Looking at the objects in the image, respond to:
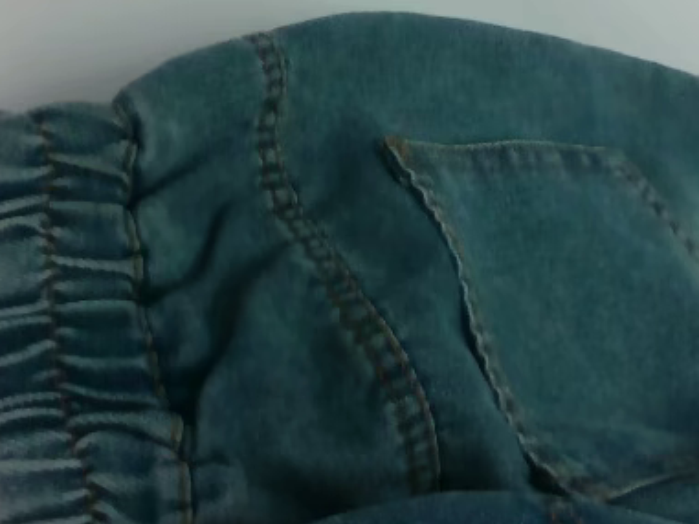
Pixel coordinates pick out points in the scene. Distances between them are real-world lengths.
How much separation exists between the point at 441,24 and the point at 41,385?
0.565 ft

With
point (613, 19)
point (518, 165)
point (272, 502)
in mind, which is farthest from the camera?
point (613, 19)

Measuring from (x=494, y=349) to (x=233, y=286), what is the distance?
0.263 feet

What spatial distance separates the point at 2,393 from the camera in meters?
0.231

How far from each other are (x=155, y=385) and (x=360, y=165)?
96mm

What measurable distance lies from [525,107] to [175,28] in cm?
11.8

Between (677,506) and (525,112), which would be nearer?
(677,506)

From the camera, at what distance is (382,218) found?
0.303 m

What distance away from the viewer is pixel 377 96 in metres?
0.325

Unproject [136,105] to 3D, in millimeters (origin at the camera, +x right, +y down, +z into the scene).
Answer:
(-49, -36, 256)

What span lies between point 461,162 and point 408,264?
53mm

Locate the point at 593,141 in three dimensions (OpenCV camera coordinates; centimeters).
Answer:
(8.1, -4.0, 37.5)

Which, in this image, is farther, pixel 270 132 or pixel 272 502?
pixel 270 132

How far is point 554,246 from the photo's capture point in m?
0.344

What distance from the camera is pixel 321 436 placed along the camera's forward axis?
262 millimetres

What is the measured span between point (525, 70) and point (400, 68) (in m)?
0.054

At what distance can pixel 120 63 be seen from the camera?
0.969ft

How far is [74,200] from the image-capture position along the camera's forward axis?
244mm

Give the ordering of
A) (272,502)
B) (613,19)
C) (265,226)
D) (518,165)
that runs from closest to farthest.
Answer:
1. (272,502)
2. (265,226)
3. (518,165)
4. (613,19)

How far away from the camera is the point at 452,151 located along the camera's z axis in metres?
0.337

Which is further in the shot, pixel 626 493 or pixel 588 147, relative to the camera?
pixel 588 147

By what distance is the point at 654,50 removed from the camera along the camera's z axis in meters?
0.434

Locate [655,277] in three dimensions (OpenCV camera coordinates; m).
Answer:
(0.097, 0.005, 0.361)
